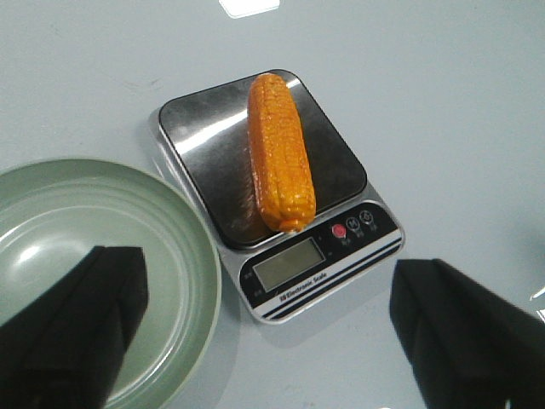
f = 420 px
- I'm trying to tell which is farther from the camera, the spot at (91, 394) or the spot at (14, 119). Reply in plain English.
- The spot at (14, 119) is further away.
- Of the spot at (69, 386) and the spot at (301, 149), which is a longer way from the camera? Reply in plain English.
- The more distant is the spot at (301, 149).
- What depth would a depth sensor at the camera report for the spot at (70, 195)? Reply in plain English.
- About 31.8 cm.
- Compared with the spot at (217, 234), is the spot at (456, 354) farther from the camera? Reply YES or NO.
- NO.
- Taking depth into account, what's the distance between the spot at (91, 394) and the spot at (69, 386)? Reply in plain English.
- The distance is about 0.7 cm.
